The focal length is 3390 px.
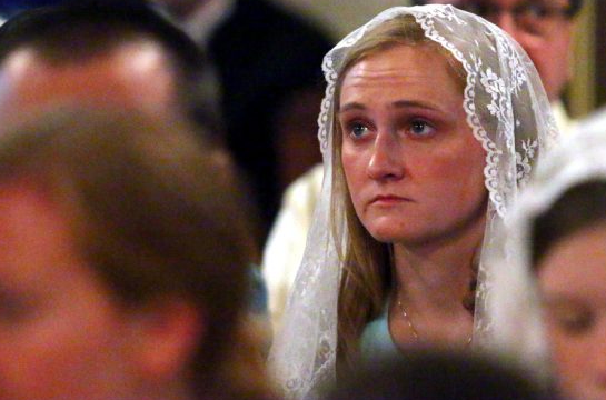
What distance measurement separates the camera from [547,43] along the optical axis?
8631 mm

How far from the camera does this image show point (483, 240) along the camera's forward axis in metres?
6.84

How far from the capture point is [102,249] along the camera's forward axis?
3.88 metres

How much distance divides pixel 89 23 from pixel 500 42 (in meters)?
0.88

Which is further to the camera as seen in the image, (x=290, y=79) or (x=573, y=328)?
(x=290, y=79)

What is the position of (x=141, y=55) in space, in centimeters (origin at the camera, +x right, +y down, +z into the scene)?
(-32, -29, 673)

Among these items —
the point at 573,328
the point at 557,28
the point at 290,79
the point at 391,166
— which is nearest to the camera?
the point at 573,328

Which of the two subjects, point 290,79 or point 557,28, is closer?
point 557,28

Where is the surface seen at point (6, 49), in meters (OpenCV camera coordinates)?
(-0.59, -0.30, 6.74)

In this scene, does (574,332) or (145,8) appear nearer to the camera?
(574,332)

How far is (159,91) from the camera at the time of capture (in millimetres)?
6517

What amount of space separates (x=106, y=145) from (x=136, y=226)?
0.13 meters

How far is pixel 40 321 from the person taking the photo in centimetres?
383

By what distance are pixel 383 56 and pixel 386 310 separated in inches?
21.9

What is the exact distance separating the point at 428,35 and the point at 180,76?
52 cm

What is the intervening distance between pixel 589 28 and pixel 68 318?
28.1 feet

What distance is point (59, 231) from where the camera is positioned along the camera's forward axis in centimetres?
388

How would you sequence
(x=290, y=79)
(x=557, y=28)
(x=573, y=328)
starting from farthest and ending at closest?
(x=290, y=79)
(x=557, y=28)
(x=573, y=328)

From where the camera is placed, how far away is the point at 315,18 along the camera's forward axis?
12.6m

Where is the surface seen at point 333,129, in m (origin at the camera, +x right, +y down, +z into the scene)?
(0.06, -0.15, 7.24)

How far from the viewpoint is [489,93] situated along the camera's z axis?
6881 mm

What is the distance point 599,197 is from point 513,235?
1.28ft

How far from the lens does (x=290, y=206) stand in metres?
9.21
